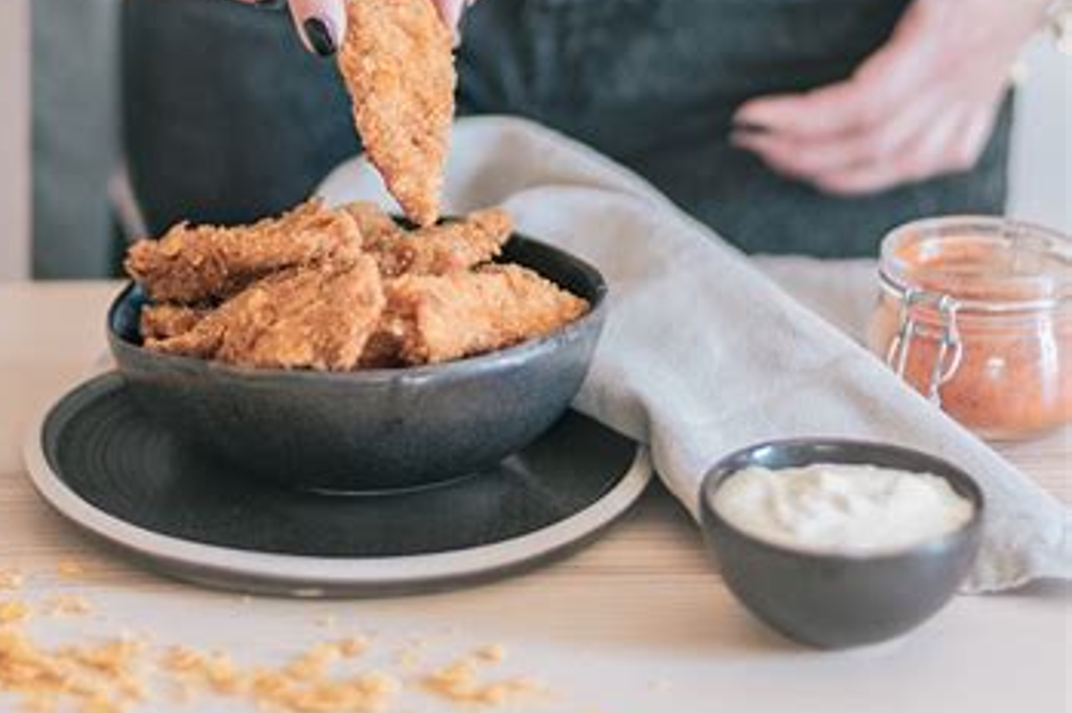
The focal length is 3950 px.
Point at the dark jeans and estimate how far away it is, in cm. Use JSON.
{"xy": [566, 63], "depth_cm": 172.7}
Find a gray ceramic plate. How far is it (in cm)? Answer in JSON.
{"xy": [320, 527], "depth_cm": 130.7}
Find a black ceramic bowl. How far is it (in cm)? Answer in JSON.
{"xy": [376, 397], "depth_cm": 128.3}
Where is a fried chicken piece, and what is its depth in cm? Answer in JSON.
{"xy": [400, 90], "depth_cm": 140.8}
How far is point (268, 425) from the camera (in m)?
1.295
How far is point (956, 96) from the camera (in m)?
1.744
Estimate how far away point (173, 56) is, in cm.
177.2
